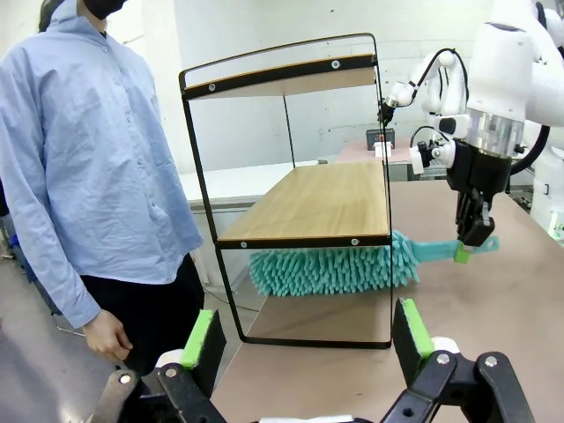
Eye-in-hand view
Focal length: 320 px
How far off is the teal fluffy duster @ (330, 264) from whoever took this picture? Close to 19.8 in.
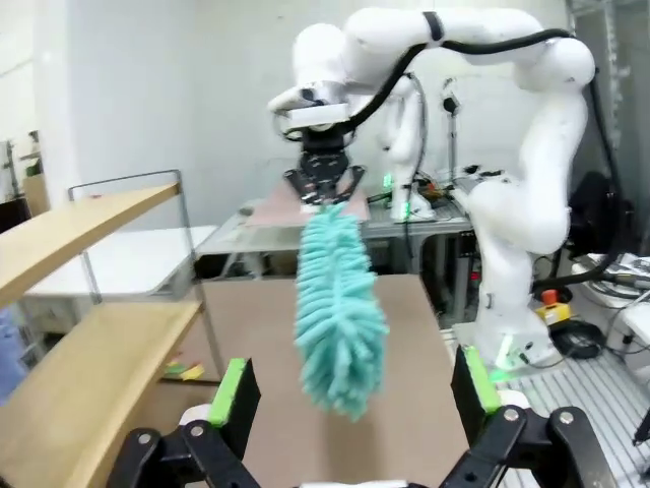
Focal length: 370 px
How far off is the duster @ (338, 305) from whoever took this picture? Close to 10.6 in.
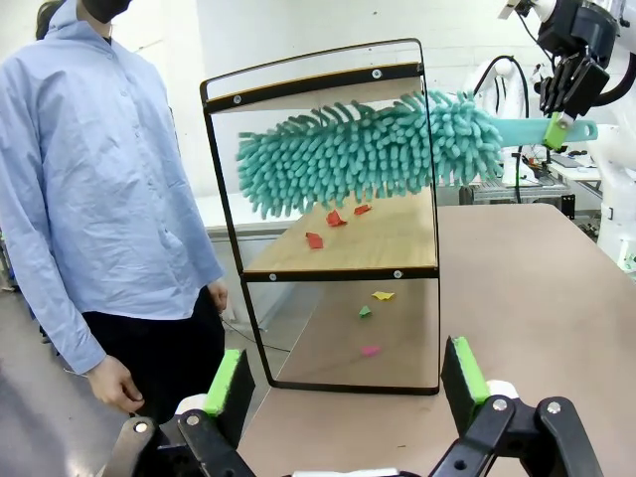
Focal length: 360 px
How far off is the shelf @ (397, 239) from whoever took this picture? Close to 15.7 in.
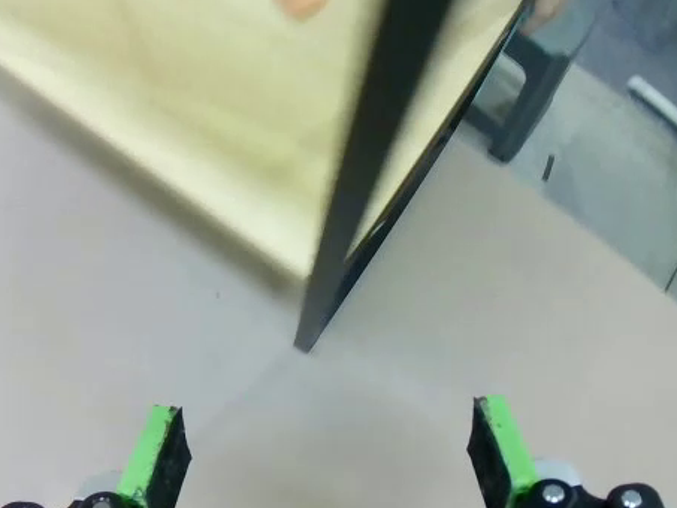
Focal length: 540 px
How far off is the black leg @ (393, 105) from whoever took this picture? Close to 3.2 in.
